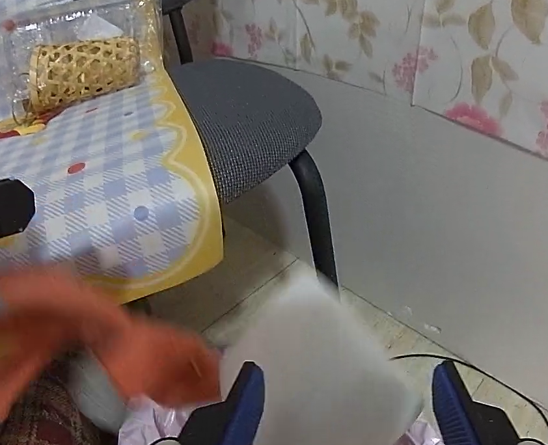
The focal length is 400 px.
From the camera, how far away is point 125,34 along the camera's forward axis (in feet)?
1.639

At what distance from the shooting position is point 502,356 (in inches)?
21.50

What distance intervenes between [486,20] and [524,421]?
0.610m

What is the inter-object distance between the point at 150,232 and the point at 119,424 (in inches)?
7.91

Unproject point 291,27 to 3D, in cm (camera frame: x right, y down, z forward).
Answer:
(1.6, -30.7, 58.0)

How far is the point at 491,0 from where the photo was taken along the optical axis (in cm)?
34.3

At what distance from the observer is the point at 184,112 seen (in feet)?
1.089

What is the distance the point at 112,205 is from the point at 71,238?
3.5cm

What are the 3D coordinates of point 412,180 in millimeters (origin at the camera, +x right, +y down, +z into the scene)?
(194, -62, 545)

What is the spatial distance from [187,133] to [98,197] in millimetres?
83

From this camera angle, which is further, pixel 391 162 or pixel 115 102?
pixel 391 162

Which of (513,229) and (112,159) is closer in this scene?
(112,159)

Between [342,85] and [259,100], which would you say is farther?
[342,85]

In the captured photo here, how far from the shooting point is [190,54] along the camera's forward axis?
56.5 cm

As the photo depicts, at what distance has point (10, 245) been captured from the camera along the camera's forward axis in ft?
0.748

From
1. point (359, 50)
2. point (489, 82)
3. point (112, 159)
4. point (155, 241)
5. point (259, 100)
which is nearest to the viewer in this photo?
point (155, 241)

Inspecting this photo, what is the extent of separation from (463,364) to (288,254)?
43.6 cm

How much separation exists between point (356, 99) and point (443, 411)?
519 mm

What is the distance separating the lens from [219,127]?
0.992ft

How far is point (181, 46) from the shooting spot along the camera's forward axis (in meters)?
0.553

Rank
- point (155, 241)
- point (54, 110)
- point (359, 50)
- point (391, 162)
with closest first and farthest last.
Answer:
point (155, 241) < point (54, 110) < point (359, 50) < point (391, 162)

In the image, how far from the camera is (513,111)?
384mm

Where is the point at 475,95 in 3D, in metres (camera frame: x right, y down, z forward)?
(0.228, -0.156, 0.413)
